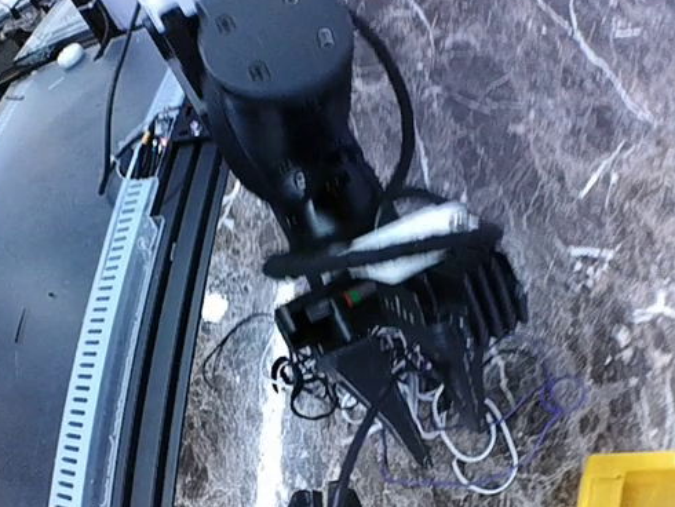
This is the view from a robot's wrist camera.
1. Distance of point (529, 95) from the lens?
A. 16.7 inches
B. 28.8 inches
A. 16.7 inches
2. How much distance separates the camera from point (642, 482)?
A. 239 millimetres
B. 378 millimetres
A. 239 millimetres
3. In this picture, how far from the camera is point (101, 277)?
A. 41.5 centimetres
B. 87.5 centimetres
A. 41.5 centimetres
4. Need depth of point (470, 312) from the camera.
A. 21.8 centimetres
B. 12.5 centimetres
B. 12.5 centimetres
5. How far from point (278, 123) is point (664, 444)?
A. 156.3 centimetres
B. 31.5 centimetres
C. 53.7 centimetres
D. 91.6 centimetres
B. 31.5 centimetres
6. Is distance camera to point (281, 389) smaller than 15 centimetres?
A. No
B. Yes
A. No
